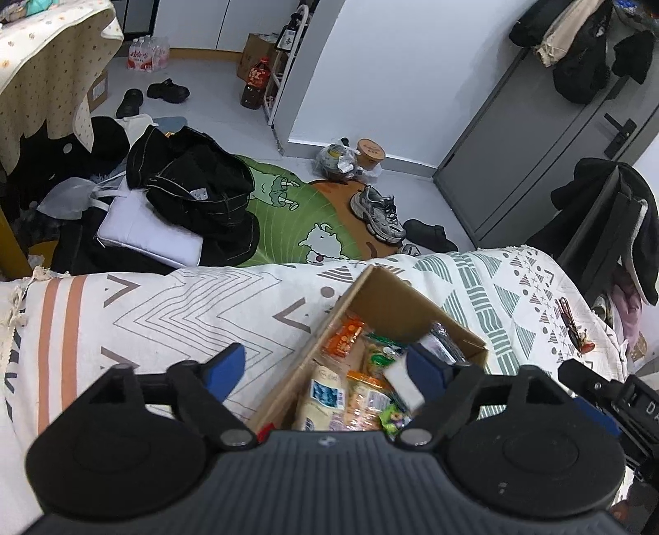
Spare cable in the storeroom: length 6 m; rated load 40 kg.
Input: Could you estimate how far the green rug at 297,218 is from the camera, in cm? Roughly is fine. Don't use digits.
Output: One hundred five centimetres.
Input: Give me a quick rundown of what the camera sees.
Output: An open cardboard box of packaged items sits on a white patterned cover, with black gripper parts in the foreground. Behind it, dark clothes and bags are piled up beside a green rug with cartoon animals. Shoes are on the floor, and more clothes hang near a grey door on the right.
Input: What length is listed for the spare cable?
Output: 6 m
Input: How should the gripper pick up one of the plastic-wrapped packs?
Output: Grip it gently and lift straight up so the wrapper doesn't tear or the contents get crushed.
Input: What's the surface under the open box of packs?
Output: A white fabric cover with geometric patterns.
